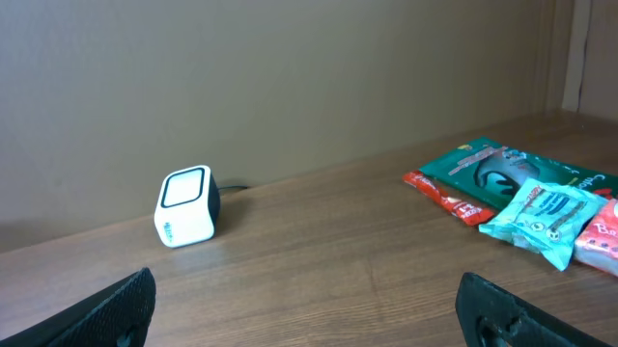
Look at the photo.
depth from camera for the white barcode scanner near (x=189, y=199)
Measure in millimeters. Roughly is fine. Return JSON.
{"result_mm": 501}
So is the teal packet near (x=539, y=223) left of the fingers, or right of them? Return JSON.
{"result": "right"}
Is the white barcode scanner near (x=189, y=199) right of the gripper or left of it? Return JSON.
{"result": "left"}
How far forward along the gripper's pointing direction does the teal packet near (x=539, y=223) sit relative to the gripper's fingertips (millimeters)? Roughly is fine. Return JSON.
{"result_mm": 192}
